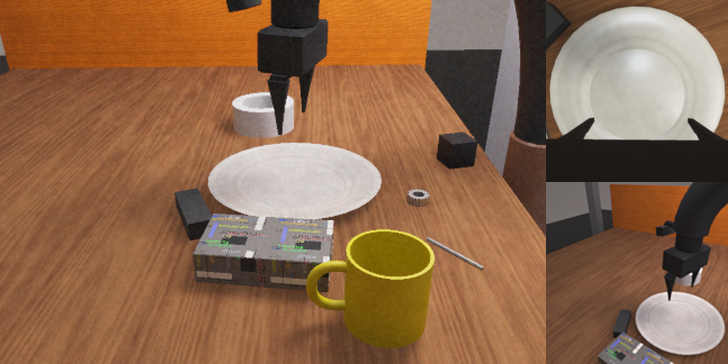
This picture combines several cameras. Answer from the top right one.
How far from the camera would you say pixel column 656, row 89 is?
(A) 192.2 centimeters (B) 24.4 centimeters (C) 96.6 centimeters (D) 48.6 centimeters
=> B
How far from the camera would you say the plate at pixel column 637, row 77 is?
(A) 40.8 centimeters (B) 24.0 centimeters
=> B
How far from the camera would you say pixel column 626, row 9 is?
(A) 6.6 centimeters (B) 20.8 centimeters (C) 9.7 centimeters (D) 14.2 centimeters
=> B
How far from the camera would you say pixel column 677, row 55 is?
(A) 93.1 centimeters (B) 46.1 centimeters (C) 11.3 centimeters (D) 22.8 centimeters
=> D
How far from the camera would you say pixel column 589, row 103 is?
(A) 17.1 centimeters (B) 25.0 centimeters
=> B
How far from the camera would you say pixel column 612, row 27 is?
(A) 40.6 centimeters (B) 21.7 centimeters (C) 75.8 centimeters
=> B
